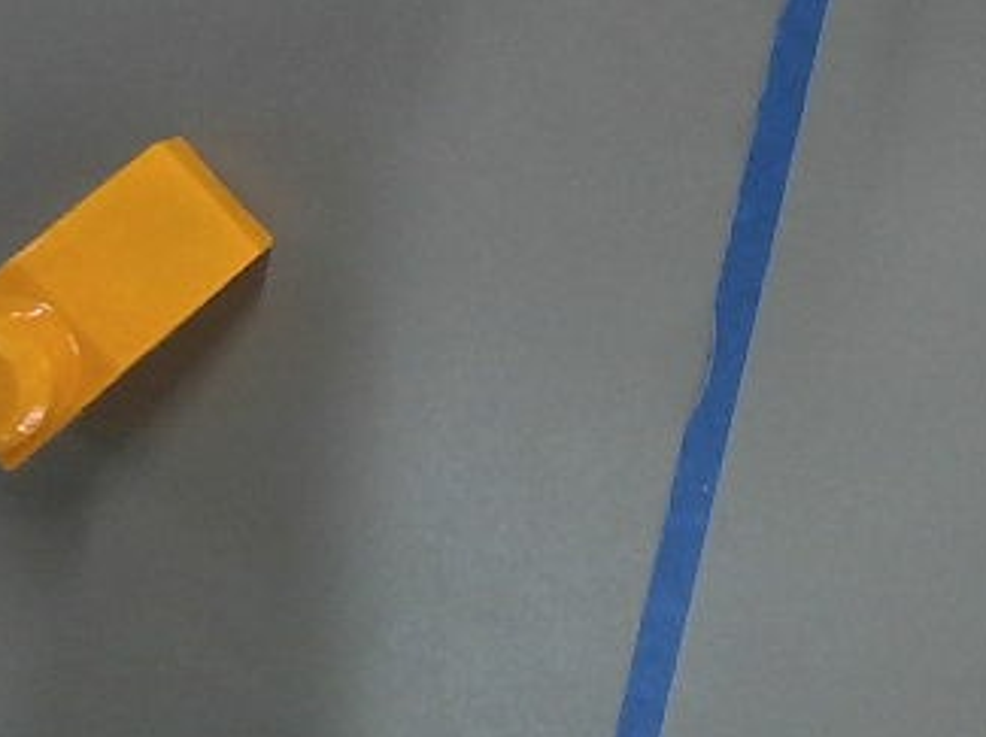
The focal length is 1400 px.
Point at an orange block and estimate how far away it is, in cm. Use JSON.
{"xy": [144, 253], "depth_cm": 28.1}
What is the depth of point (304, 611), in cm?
31.5
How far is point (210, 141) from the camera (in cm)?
30.6
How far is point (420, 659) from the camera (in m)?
0.316
